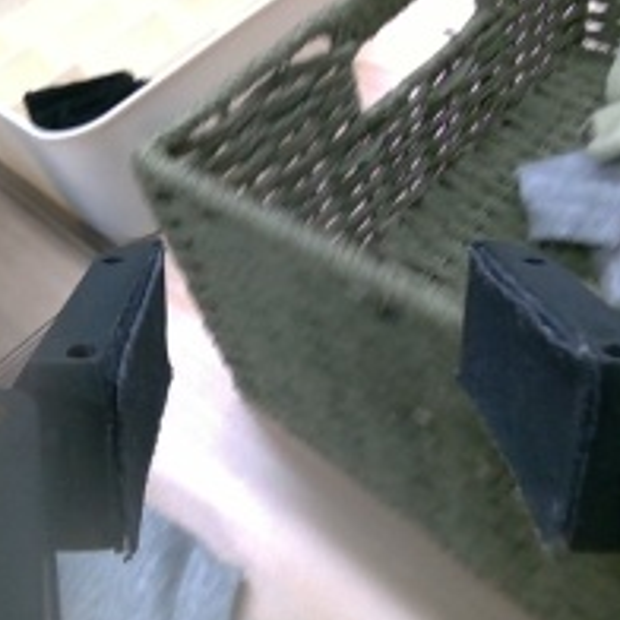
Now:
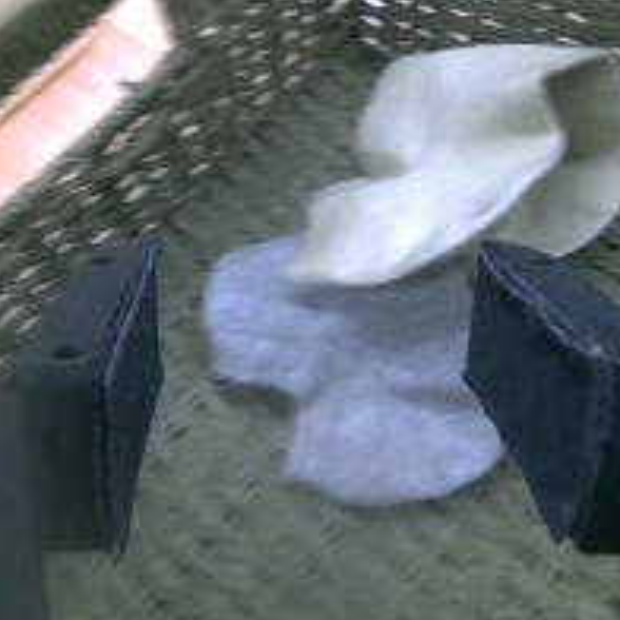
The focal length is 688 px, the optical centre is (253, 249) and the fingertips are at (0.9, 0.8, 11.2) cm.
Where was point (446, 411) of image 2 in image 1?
out of view
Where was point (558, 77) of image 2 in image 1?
out of view
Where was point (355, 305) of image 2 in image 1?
out of view
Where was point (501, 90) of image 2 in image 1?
out of view
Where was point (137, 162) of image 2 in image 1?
[448, 100]
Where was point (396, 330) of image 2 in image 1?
out of view
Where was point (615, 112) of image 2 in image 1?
out of view
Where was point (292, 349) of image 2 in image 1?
[599, 211]
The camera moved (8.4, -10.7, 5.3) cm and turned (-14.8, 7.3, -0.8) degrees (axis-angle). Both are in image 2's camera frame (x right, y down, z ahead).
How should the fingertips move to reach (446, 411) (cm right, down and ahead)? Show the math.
Match in image 1: out of view, so can't triangulate
Depth ≈ 19.6 cm
Right of the camera = (x - centre x) * depth / focal length = (446 - 253) * 19.6 / 688 = 5.5 cm
Down from the camera = (y - centre y) * depth / focal length = (411 - 249) * 19.6 / 688 = 4.6 cm
Offset = (right, down, depth) - fingertips = (5.5, 4.6, 19.6) - (0.9, 0.8, 11.2) = (4.6, 3.8, 8.4) cm
Between the fingers? no
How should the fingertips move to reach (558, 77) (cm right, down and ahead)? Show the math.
Match in image 1: out of view, so can't triangulate
Depth ≈ 19.9 cm
Right of the camera = (x - centre x) * depth / focal length = (558 - 253) * 19.9 / 688 = 8.8 cm
Down from the camera = (y - centre y) * depth / focal length = (77 - 249) * 19.9 / 688 = -5.0 cm
Offset = (right, down, depth) - fingertips = (8.8, -5.0, 19.9) - (0.9, 0.8, 11.2) = (7.9, -5.8, 8.7) cm
Between the fingers? no
